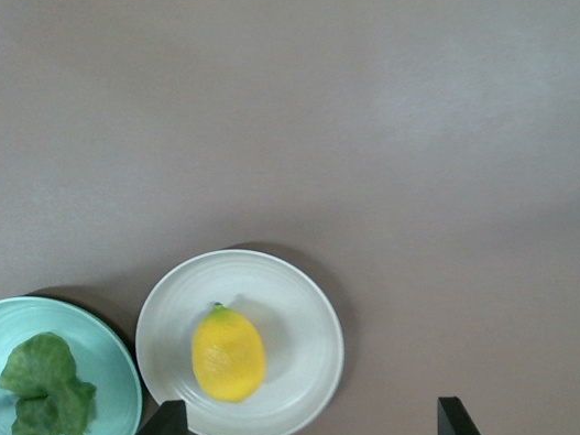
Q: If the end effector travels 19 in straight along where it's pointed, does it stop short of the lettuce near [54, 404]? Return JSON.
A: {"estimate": false}
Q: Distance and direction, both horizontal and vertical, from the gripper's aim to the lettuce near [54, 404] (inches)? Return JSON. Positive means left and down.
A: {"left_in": 10.2, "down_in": 4.5}
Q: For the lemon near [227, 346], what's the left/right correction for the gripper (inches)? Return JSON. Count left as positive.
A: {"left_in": 3.5}
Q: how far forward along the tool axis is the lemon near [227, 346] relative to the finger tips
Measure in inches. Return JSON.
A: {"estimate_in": 8.1}
